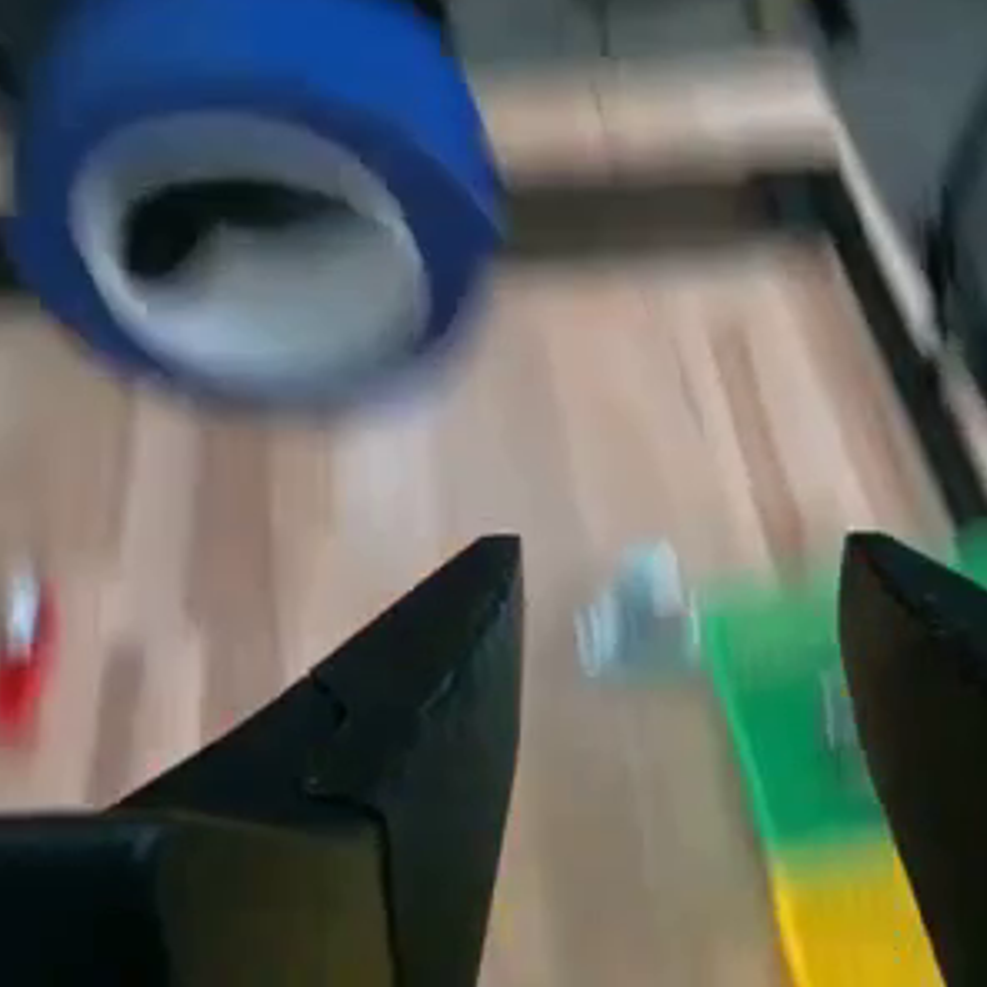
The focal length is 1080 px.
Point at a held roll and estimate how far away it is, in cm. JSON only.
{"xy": [255, 168], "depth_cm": 13.8}
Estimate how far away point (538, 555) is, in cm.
52.6
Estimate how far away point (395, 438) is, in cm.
56.9
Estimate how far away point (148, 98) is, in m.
0.128
